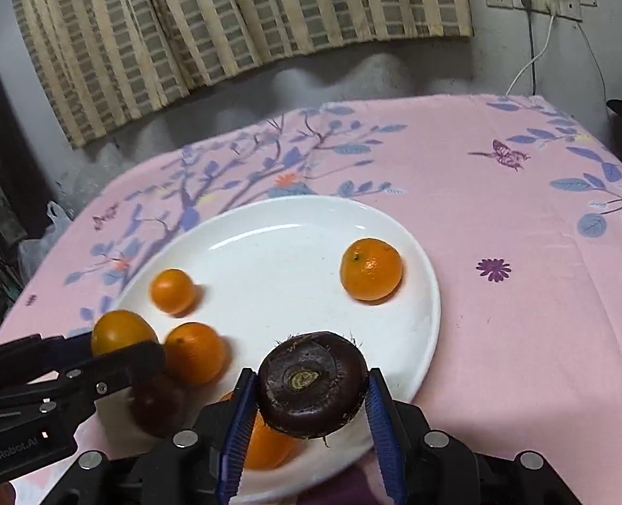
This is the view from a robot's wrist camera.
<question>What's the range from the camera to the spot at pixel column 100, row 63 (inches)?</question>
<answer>about 33.1 inches</answer>
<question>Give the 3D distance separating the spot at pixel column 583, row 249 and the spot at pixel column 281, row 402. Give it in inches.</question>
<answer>about 9.9 inches</answer>
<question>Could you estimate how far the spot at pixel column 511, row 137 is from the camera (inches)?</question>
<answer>about 14.1 inches</answer>
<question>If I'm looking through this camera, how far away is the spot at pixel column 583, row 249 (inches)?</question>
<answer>about 7.7 inches</answer>
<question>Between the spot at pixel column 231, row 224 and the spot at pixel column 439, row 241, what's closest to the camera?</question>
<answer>the spot at pixel column 439, row 241</answer>
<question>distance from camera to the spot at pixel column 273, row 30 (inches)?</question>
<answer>about 31.3 inches</answer>
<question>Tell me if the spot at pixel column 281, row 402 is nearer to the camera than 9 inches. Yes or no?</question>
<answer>yes</answer>
